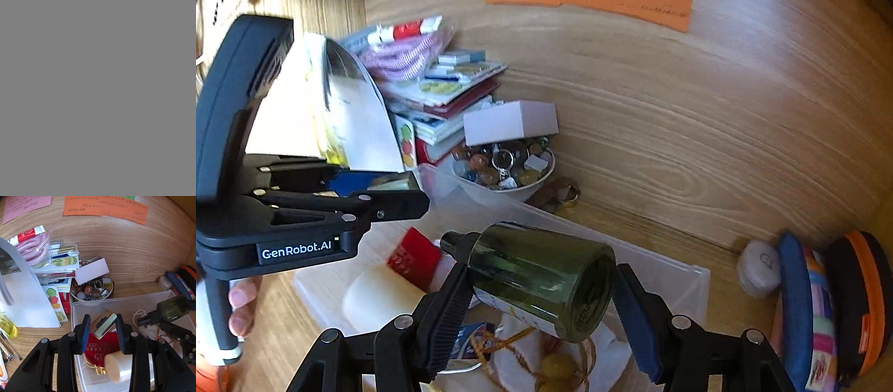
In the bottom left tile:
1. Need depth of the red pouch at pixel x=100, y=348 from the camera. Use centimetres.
13.6 centimetres.
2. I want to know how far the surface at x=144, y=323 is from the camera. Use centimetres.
11.5 centimetres.
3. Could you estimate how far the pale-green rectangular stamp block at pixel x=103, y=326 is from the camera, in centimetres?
9.7 centimetres.
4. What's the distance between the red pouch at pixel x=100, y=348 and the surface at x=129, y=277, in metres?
0.247 metres.
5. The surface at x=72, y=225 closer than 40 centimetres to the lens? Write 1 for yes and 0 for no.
1
